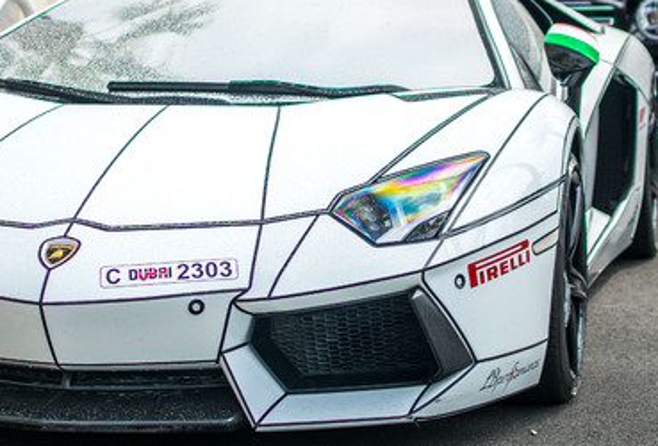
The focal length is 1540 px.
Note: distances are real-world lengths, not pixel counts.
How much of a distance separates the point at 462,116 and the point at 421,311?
723 millimetres

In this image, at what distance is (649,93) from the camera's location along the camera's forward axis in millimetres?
6746

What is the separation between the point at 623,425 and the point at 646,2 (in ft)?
15.1

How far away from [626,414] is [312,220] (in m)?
1.26

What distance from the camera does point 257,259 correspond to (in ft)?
12.1

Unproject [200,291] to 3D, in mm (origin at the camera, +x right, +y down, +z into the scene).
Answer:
(-304, 162, 3646)

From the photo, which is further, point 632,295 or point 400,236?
point 632,295

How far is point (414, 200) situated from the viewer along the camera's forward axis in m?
3.88

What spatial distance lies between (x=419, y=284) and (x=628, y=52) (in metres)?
3.24

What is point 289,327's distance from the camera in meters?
3.75

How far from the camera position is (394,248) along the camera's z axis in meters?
3.75

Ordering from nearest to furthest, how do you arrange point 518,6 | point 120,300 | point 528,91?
point 120,300 → point 528,91 → point 518,6

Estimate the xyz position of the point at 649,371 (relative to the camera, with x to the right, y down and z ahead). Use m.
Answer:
(1.03, 0.48, 5.01)

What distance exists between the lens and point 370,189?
3883 millimetres

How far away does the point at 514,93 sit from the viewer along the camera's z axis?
455 cm

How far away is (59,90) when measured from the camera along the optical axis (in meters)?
4.60

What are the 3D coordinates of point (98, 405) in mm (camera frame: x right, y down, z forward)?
(-557, 443, 3735)

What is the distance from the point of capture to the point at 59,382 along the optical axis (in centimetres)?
379

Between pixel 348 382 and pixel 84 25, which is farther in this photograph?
pixel 84 25

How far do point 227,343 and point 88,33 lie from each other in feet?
5.70

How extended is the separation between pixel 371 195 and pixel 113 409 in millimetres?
829

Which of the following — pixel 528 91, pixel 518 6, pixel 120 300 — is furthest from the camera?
pixel 518 6

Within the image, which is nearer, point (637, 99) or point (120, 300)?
point (120, 300)
